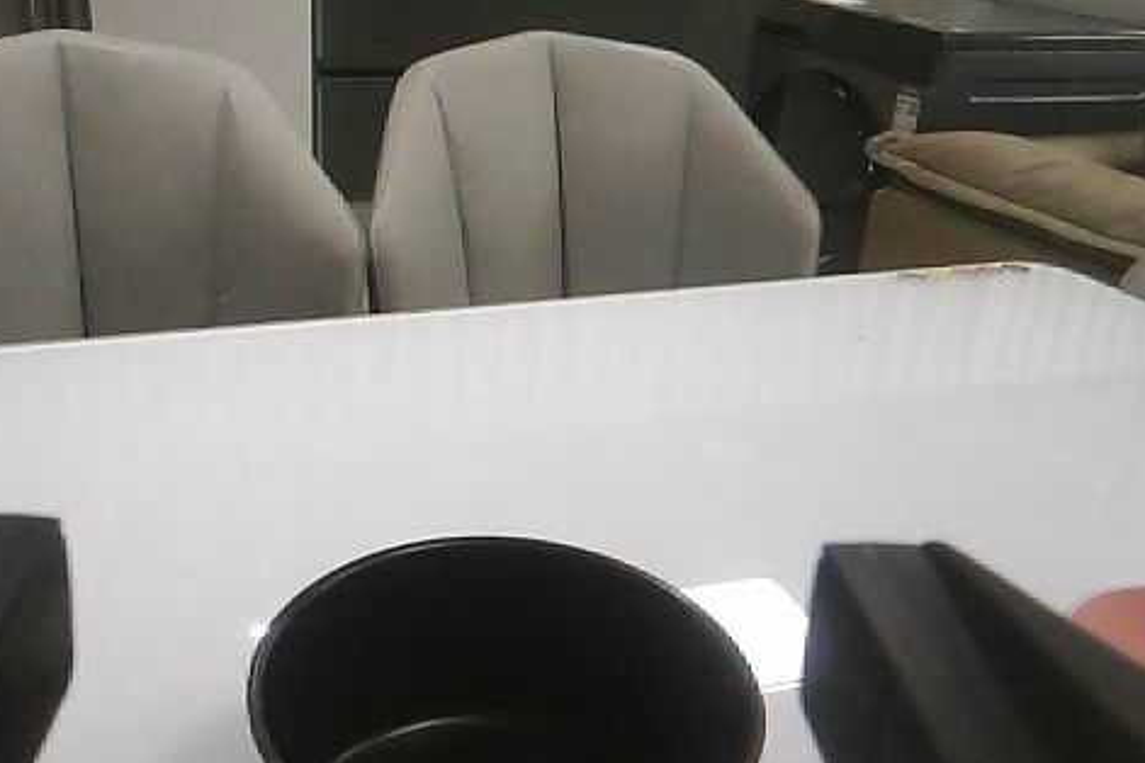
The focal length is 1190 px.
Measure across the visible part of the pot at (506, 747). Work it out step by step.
Actual size ≈ 15.2 cm
Edges: (258, 752), (762, 752)
Size in pixels = 762 − 258 = 504 px
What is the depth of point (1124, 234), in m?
1.580
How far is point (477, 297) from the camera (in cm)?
125.0
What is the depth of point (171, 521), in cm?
65.1
